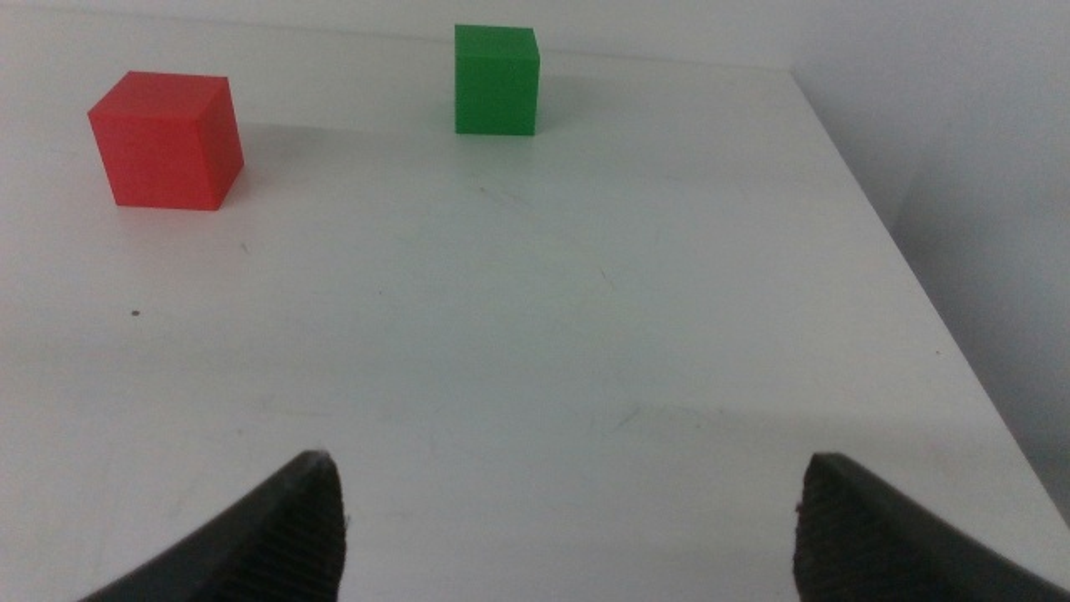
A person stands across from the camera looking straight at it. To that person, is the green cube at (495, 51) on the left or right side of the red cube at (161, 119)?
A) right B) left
B) left
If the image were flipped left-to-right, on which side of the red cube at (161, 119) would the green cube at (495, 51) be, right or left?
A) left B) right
A) left
